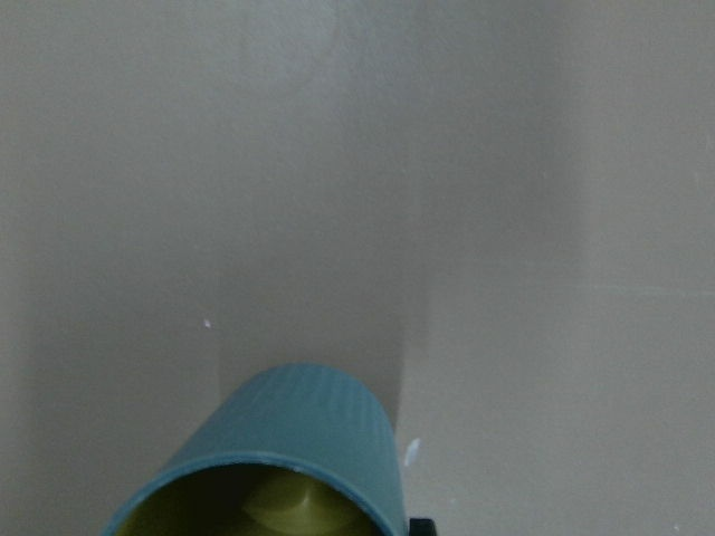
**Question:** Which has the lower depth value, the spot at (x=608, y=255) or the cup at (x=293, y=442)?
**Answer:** That would be the cup at (x=293, y=442).

